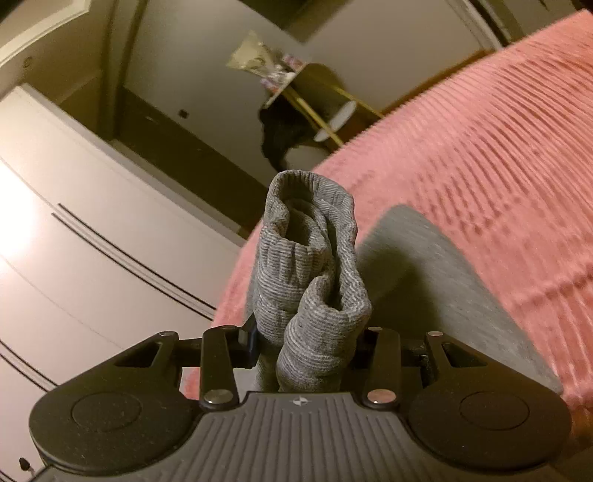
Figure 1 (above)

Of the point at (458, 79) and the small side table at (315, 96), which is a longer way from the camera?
small side table at (315, 96)
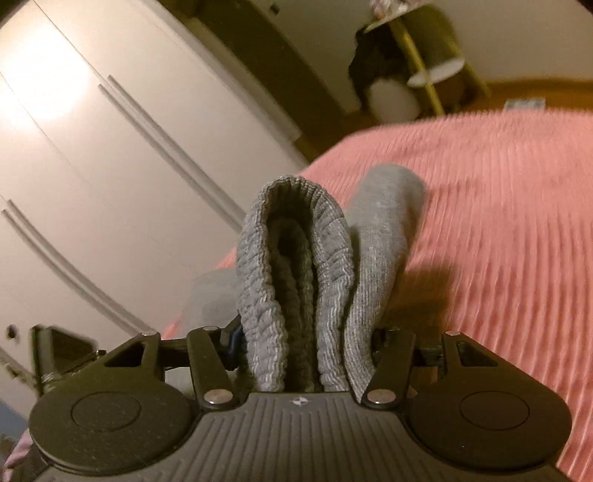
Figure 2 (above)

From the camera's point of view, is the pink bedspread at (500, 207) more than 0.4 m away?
no
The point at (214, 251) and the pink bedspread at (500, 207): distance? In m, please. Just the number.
1.33
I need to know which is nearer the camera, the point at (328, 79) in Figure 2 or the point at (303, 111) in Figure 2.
point at (328, 79) in Figure 2
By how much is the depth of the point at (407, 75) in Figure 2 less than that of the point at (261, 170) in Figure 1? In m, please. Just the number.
1.33
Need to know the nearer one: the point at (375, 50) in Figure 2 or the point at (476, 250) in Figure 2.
point at (476, 250) in Figure 2
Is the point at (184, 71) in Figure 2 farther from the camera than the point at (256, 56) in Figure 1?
no
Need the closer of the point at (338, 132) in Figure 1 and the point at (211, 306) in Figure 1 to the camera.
point at (211, 306) in Figure 1
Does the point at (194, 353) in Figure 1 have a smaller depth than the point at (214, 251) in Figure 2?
yes
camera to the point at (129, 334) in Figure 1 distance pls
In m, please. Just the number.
1.19
